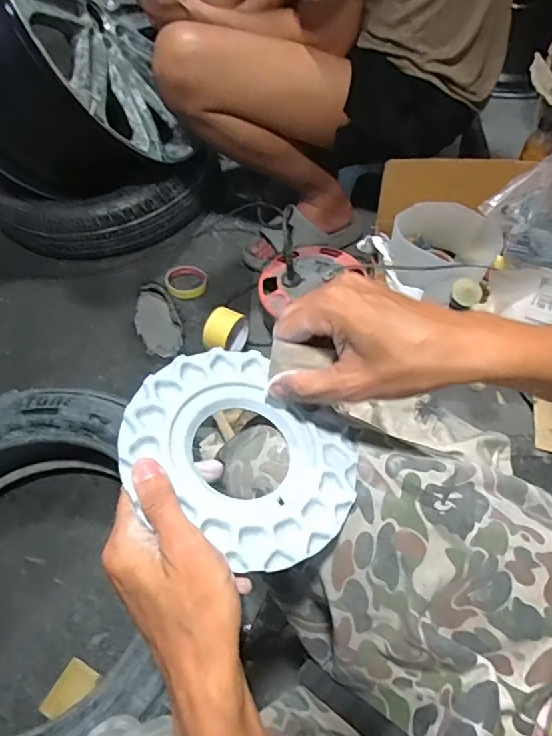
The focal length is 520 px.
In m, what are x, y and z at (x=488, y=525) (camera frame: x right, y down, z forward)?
(0.155, 0.115, 0.380)

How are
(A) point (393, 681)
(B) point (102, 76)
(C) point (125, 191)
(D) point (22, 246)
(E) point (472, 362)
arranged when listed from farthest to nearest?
(D) point (22, 246) > (C) point (125, 191) > (B) point (102, 76) > (A) point (393, 681) > (E) point (472, 362)

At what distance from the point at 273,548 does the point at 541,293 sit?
67.4 cm

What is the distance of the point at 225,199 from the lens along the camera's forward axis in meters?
1.256

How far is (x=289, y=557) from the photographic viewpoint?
1.079 feet

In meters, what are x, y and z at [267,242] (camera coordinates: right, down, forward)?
(-0.017, -0.264, 1.101)

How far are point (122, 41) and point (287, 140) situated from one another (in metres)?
0.428

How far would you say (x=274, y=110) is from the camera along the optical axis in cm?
84.4

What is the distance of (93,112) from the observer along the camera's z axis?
2.843 ft

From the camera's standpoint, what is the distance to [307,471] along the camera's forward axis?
37.1cm

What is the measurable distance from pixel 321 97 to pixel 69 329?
646 millimetres

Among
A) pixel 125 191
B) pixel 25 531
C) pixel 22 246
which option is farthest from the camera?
pixel 22 246

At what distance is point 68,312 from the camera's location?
3.556 ft

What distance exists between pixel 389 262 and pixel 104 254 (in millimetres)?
631

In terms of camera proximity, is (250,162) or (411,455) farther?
(250,162)

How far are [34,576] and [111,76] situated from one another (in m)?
0.871

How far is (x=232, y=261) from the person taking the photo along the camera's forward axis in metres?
1.141

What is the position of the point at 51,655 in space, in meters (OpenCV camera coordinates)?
(-0.305, 0.391, 0.710)

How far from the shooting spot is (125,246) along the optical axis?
1.134 m

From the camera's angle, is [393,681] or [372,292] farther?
[393,681]

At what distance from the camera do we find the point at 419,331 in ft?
1.040

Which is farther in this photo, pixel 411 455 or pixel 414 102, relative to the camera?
pixel 414 102

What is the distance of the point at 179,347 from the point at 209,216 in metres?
0.386
